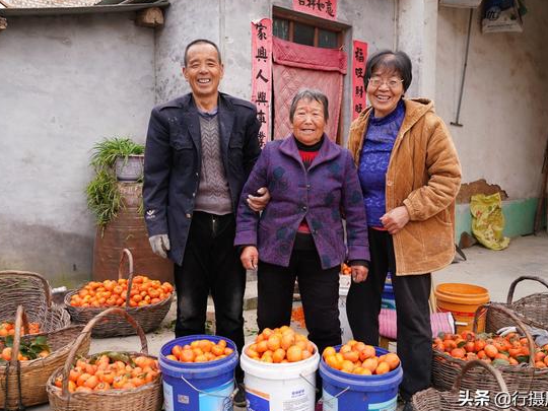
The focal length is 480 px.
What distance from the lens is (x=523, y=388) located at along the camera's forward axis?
2.79 metres

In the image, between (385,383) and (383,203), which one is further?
(383,203)

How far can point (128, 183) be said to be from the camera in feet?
17.2

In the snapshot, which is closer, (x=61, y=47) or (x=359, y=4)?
(x=61, y=47)

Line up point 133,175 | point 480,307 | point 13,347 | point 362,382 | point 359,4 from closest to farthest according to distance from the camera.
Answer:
point 362,382 → point 13,347 → point 480,307 → point 133,175 → point 359,4

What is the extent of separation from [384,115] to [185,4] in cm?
360

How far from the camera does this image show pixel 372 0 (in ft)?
21.4

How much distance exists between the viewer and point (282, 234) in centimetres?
264

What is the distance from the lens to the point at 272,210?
106 inches

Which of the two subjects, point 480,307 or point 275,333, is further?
point 480,307

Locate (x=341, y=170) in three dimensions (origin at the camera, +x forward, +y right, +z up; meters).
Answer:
(2.68, 0.37, 0.19)

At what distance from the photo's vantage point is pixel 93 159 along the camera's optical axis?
558 centimetres

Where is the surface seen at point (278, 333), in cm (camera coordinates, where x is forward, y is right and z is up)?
(253, 2, -67)

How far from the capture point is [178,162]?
111 inches

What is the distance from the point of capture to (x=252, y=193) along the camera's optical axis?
9.02 feet

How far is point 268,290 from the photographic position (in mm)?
2779

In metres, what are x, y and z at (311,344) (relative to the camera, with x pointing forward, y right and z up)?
(2.55, 0.19, -0.73)

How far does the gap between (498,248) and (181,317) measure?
6730 mm

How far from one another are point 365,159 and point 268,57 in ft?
10.1

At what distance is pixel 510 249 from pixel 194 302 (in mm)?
6939

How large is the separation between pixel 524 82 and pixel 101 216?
8096 millimetres

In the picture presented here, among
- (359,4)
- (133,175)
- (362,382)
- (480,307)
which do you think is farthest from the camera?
(359,4)

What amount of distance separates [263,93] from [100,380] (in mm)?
3811
